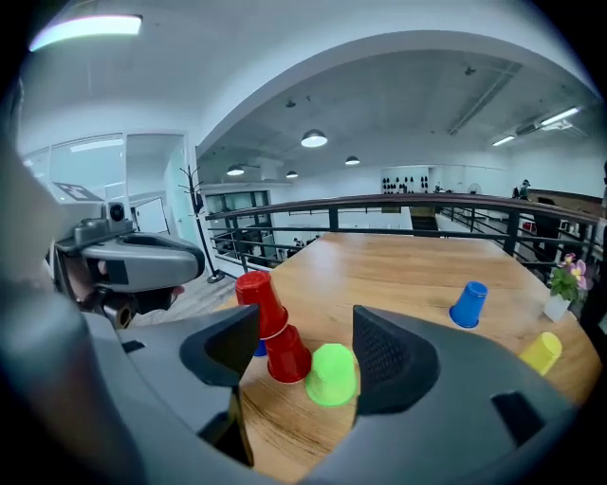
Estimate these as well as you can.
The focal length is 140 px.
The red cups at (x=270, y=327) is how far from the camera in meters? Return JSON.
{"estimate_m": 0.16}
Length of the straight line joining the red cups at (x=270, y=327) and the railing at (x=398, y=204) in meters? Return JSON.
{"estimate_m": 0.91}
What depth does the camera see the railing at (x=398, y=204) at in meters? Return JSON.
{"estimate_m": 0.76}
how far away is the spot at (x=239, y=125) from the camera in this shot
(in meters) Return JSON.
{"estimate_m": 3.15}
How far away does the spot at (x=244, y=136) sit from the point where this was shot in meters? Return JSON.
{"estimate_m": 3.82}
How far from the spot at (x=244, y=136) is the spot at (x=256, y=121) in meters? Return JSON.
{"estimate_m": 0.90}
